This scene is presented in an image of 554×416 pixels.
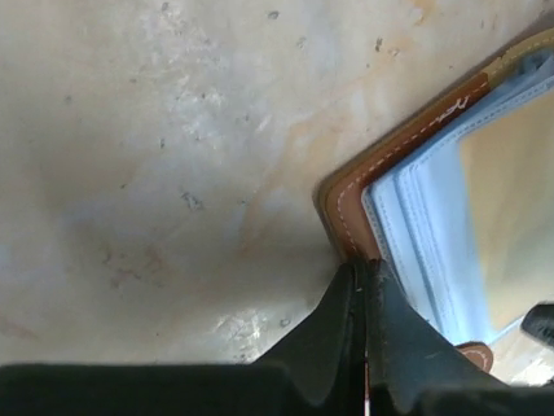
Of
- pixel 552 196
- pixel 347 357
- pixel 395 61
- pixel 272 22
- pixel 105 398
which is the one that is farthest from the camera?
pixel 552 196

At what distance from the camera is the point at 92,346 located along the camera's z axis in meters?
0.120

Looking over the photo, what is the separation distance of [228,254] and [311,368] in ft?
0.176

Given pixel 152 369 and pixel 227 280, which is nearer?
pixel 152 369

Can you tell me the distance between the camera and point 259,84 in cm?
11.4

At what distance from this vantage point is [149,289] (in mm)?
121

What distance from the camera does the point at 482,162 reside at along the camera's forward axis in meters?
0.147

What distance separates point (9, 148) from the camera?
0.096 meters

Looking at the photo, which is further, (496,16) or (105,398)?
(496,16)

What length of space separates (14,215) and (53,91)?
0.073 ft

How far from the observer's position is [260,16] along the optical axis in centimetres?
10.8

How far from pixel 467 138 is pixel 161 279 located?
3.26 inches

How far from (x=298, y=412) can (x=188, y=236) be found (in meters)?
0.085

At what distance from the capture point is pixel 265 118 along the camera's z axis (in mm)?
118

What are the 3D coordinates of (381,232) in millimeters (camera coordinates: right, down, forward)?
(27, 6, 143)

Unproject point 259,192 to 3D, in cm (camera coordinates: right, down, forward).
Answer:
(-0.3, -0.3, 12.5)

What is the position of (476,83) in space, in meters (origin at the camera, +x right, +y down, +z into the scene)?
(0.054, -0.033, 0.144)

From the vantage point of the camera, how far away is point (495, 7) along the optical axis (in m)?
0.140

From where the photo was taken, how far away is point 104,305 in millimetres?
117

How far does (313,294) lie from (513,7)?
0.095 m

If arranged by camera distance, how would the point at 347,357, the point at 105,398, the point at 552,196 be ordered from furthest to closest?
the point at 552,196, the point at 347,357, the point at 105,398

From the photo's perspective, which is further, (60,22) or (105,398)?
(60,22)
